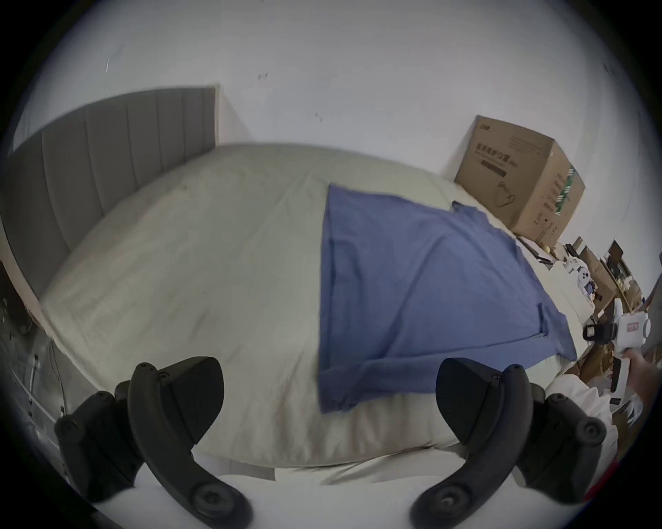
pixel [400, 431] observed depth (cm):
12.6
the shirt near [411, 285] observed depth (cm):
26.4
pixel [395, 405] z distance from camera (cm):
14.8
estimated depth of pixel [350, 106] (cm):
81.1
distance the shirt near [411, 285] to pixel [384, 120] (cm):
102.9
